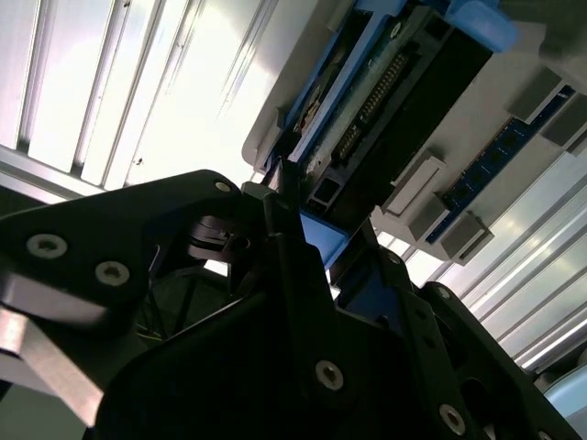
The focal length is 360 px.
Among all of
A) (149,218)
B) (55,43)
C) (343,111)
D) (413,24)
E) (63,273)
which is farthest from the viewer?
(55,43)

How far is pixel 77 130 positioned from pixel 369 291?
0.821 ft

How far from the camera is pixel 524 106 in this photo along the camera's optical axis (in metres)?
0.237

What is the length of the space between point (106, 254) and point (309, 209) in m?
0.073

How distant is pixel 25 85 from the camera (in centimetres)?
24.7

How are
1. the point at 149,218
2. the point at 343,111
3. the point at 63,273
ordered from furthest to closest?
1. the point at 343,111
2. the point at 149,218
3. the point at 63,273

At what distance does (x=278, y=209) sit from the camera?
0.375 ft

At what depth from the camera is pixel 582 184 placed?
11.47 inches

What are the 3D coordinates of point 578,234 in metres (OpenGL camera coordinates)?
(0.253, -0.015, -0.318)

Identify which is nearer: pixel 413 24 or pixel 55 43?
pixel 413 24

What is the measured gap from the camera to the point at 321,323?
0.076m

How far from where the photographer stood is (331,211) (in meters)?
0.128

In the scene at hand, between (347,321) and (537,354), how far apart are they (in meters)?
0.425

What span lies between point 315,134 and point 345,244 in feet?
0.160

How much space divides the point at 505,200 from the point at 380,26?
0.222 metres

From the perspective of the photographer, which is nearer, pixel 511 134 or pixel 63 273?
pixel 63 273

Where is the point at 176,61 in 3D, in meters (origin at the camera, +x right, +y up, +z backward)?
(-0.077, 0.104, -0.240)

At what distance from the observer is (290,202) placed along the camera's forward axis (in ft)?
0.401

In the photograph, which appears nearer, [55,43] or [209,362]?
[209,362]

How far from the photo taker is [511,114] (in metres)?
0.245

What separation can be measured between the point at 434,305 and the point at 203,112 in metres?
0.207

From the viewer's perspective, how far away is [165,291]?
1.373 meters

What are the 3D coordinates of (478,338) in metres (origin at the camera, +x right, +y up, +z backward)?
(0.054, -0.035, -0.104)
